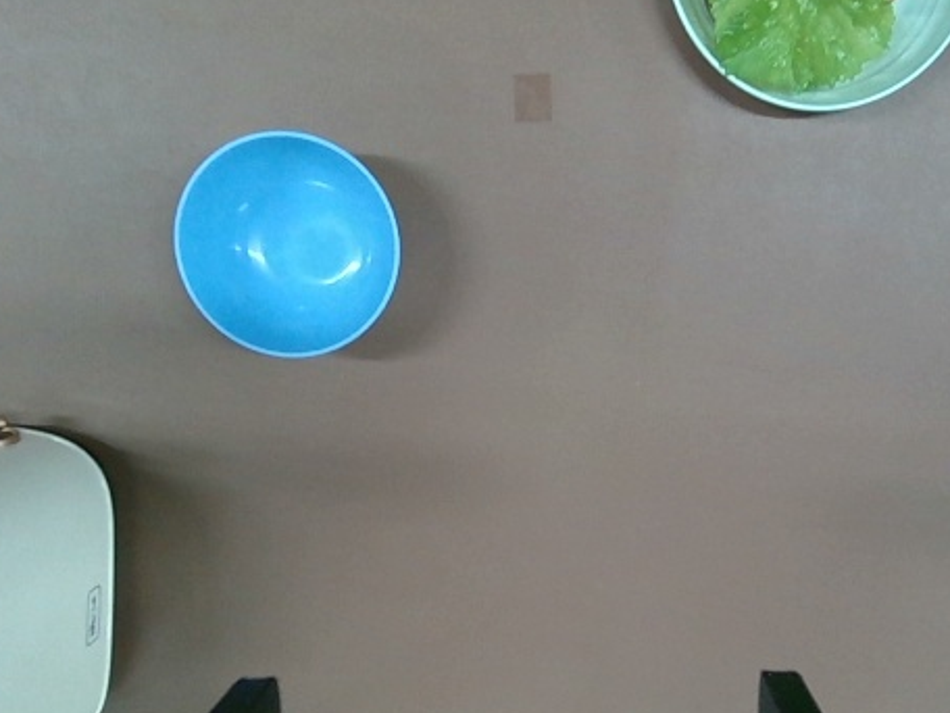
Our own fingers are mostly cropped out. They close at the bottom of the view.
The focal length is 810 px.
Q1. Give me the in-plane correction for aiming the gripper at the blue bowl seen at [288, 244].
A1. Left 179 mm, then up 121 mm

Q2. Moving forward 840 mm along where it's aimed, does the hand stay short of the blue bowl seen at [288, 244]?
A2. No

